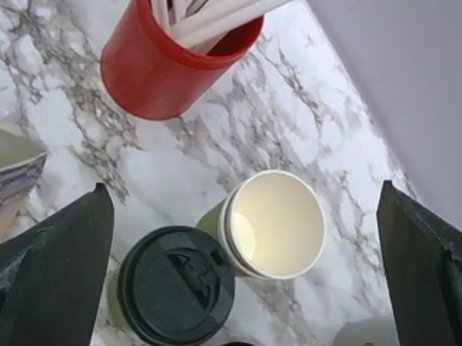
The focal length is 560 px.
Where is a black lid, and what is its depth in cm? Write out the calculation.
Position in the image: (175, 288)
Opposite edges: (118, 287), (233, 287)
Apparent size = 233 − 118 = 115 px
Physical size ≈ 8.6 cm
Depth = focal length × physical size / apparent size = 560 × 8.6 / 115 = 41.9 cm
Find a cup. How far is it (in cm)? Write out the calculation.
Position in the image: (153, 76)
Opposite edges: (119, 23), (218, 77)
Apparent size = √((218 − 119)² + (77 − 23)²) = 113 px
Physical size ≈ 9.9 cm
Depth = focal length × physical size / apparent size = 560 × 9.9 / 113 = 49.1 cm
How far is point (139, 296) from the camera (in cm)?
39.6
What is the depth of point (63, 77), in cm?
53.7
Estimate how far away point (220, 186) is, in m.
0.58
